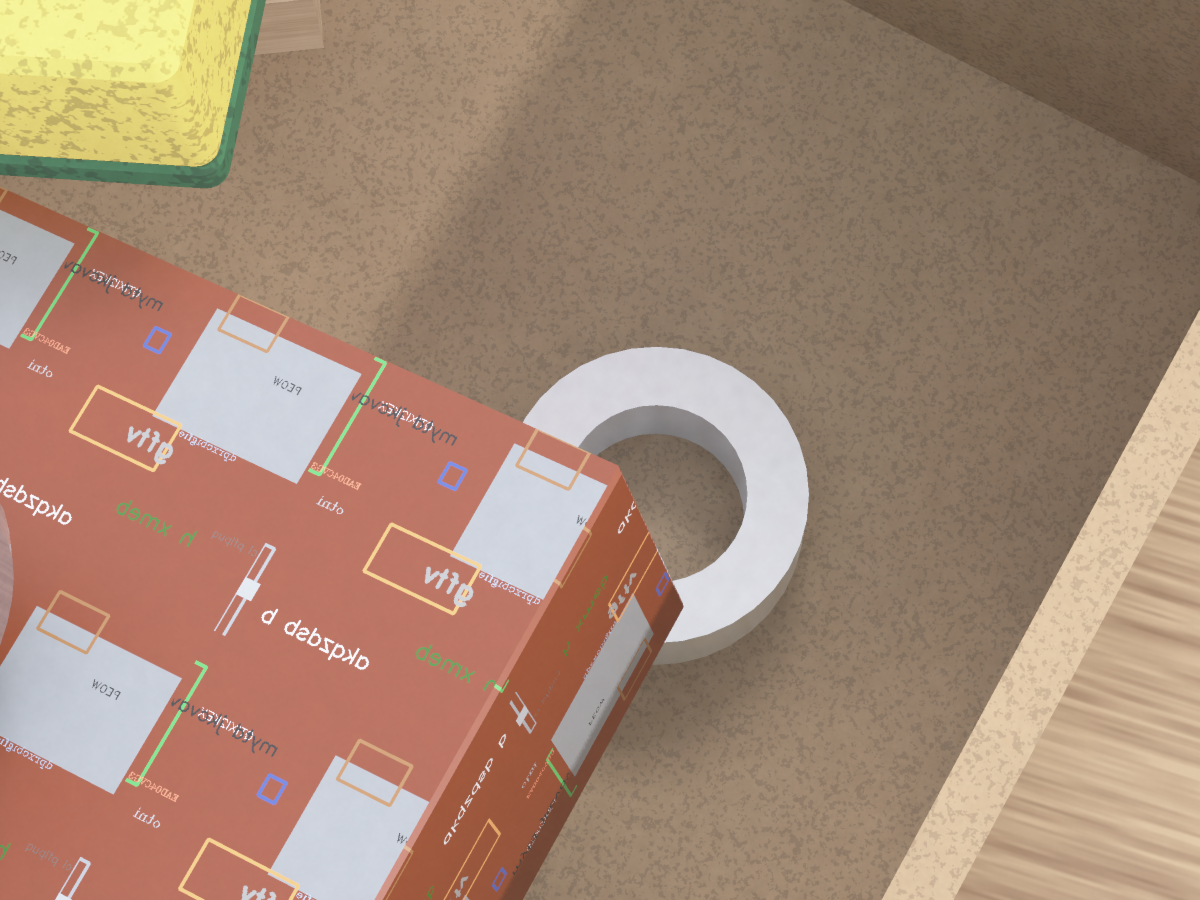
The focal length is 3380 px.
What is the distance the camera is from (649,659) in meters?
0.540

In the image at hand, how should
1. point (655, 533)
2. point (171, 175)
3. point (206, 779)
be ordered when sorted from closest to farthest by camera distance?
point (206, 779)
point (171, 175)
point (655, 533)

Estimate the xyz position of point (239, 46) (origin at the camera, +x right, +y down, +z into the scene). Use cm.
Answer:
(-5.6, -6.3, 52.6)

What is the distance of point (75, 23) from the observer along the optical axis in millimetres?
500

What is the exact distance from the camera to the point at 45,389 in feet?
1.685

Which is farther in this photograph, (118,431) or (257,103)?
(257,103)

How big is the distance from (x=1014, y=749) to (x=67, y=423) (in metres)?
0.150

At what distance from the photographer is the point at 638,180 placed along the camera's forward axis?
62.6cm

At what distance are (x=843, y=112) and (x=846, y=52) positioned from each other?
12 mm

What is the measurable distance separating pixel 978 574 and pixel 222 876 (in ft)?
0.590

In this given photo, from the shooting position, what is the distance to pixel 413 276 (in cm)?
62.2

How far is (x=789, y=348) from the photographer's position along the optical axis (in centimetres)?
61.8

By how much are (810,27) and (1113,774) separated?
15.0cm

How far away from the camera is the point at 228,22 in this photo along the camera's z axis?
20.46 inches

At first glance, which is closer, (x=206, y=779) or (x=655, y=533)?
(x=206, y=779)

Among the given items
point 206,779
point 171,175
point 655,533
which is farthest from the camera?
point 655,533

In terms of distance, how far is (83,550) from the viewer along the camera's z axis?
0.502m

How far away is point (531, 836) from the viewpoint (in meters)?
0.522

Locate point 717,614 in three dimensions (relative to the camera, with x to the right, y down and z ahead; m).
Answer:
(0.020, 0.028, 0.585)

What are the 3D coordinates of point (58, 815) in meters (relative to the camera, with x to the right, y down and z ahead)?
(-0.078, 0.053, 0.487)

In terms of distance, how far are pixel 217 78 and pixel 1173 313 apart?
19.5cm

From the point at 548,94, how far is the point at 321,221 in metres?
0.049

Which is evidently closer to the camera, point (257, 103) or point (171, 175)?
point (171, 175)
